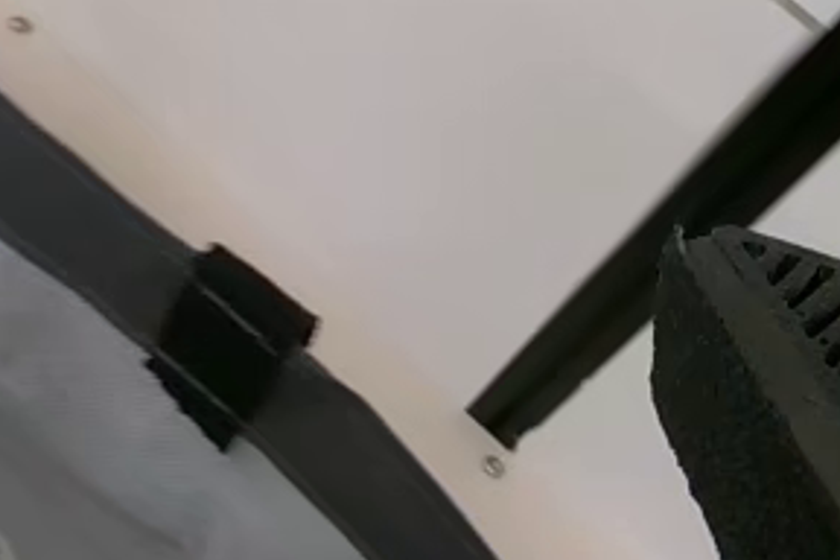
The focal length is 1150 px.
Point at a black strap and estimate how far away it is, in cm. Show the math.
Location: (234, 325)
Edges: (172, 309), (272, 385)
Size in the image = sqrt((272 - 172)^2 + (385 - 309)^2) = 126 px
True size ≈ 2.5 cm
Depth = focal length * true size / size in the image = 1150 * 2.5 / 126 = 22.8 cm
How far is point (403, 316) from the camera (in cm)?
73.4
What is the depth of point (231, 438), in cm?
23.7
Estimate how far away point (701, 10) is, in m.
0.525
